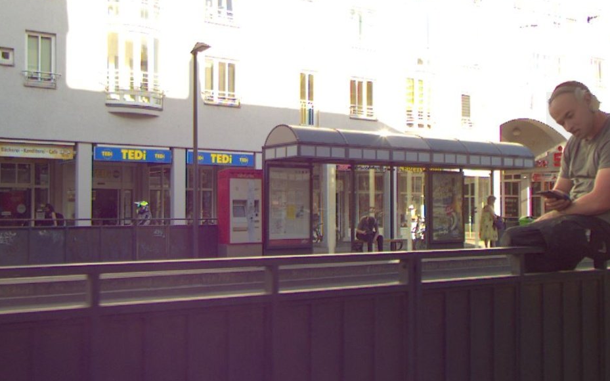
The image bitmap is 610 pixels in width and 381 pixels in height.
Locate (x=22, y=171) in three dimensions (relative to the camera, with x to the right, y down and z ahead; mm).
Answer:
(-11084, -718, 24284)

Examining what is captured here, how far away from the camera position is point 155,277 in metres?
10.9

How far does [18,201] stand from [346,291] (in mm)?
17889

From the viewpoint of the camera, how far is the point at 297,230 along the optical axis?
15234 mm

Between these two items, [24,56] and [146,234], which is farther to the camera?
[24,56]

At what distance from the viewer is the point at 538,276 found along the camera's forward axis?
3.34 metres

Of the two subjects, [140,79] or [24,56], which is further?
[140,79]

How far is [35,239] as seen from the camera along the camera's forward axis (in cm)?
1160

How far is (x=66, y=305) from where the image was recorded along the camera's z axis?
30.9ft

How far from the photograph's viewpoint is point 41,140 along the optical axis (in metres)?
18.6

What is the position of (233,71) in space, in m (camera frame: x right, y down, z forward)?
(-2.59, -4.06, 22.92)

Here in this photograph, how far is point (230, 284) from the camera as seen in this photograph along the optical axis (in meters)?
11.6

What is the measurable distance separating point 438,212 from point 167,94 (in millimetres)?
9473

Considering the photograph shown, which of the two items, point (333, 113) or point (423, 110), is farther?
point (423, 110)

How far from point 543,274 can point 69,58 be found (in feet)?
60.3

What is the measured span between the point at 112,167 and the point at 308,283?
13410mm

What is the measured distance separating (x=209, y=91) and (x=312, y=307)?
45.8ft

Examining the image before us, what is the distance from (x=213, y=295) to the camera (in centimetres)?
1088

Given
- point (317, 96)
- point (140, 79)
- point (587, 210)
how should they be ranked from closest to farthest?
point (587, 210) → point (140, 79) → point (317, 96)

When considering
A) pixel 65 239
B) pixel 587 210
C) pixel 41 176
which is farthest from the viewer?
pixel 41 176

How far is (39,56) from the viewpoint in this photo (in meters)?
18.8

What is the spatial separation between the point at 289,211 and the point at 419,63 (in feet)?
50.2

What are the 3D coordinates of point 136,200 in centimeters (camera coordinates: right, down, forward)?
(-632, 34, 2359)
